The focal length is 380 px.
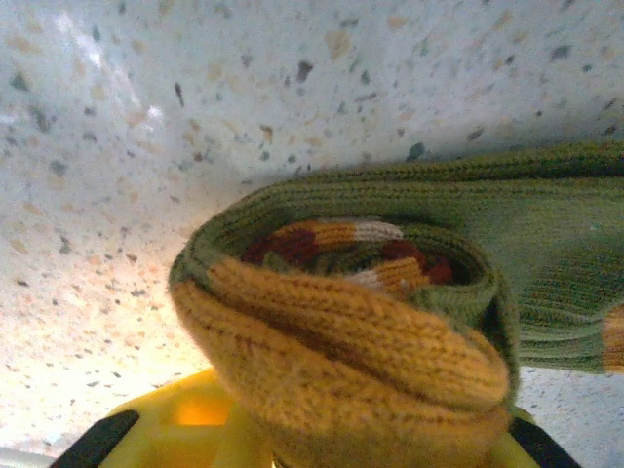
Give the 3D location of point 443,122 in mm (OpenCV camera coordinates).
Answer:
(25, -21, 71)

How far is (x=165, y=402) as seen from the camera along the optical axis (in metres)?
0.07

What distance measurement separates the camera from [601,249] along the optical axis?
0.287ft

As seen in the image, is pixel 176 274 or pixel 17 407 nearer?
pixel 176 274

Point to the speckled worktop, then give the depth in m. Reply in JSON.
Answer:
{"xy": [146, 146], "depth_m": 0.068}

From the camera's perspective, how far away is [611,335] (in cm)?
11.1

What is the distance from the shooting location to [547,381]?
16.7cm

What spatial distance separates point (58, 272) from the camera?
0.09 m

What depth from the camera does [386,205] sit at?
0.251 feet

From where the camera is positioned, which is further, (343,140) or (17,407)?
(17,407)

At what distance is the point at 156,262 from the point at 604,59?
9.8 centimetres

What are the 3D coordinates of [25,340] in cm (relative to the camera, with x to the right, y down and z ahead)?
(-8.0, 3.0, 10.4)

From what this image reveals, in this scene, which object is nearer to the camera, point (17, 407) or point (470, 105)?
point (470, 105)

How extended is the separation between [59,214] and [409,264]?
0.232 ft

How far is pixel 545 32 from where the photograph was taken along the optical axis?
6.2cm

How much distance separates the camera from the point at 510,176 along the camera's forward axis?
0.251 ft

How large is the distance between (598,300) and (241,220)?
3.70 inches
